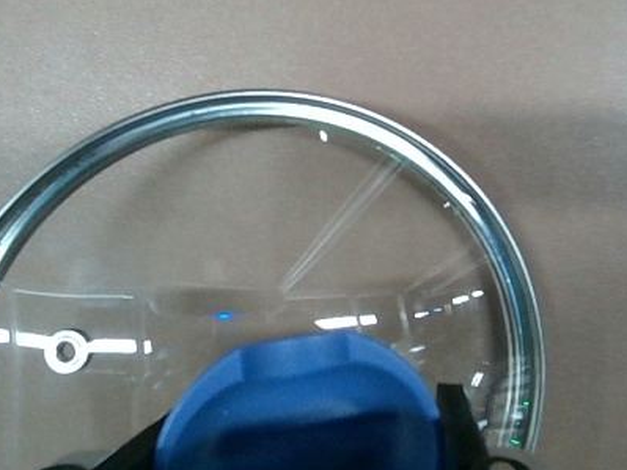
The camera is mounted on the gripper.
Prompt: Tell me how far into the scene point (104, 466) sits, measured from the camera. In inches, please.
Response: ~4.7 in

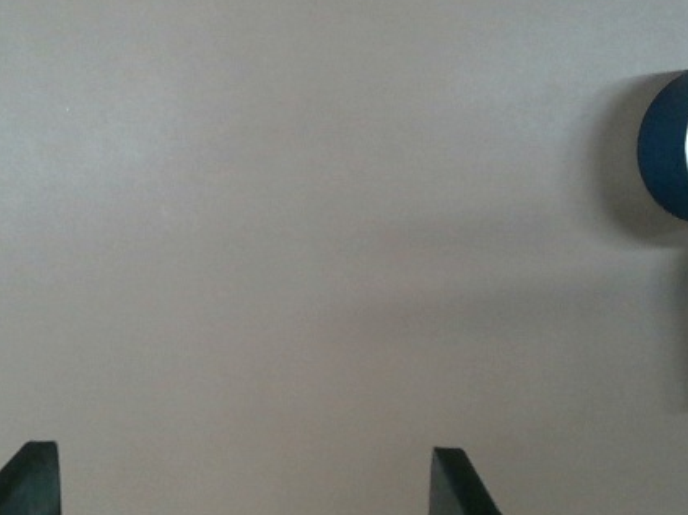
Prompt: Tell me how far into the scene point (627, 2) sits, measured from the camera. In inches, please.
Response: ~25.4 in

